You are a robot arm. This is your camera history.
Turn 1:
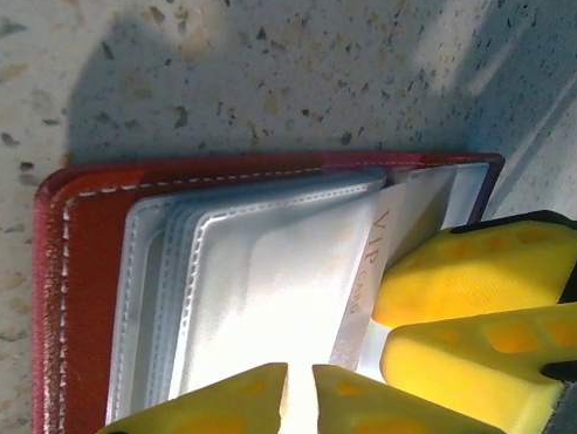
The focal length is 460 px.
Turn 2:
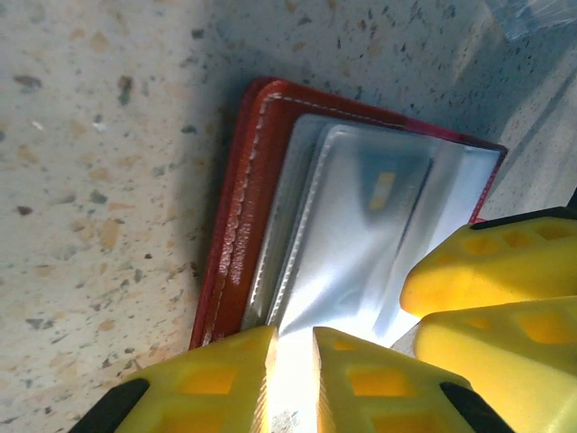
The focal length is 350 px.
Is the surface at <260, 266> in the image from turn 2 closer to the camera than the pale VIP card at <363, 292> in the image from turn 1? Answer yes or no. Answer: yes
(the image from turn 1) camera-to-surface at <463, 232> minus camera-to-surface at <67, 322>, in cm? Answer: ~8.2 centimeters
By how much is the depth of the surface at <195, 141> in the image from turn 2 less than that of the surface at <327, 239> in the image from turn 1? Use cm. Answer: 3.4 centimeters
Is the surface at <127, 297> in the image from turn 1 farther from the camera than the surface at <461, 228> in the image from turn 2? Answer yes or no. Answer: no
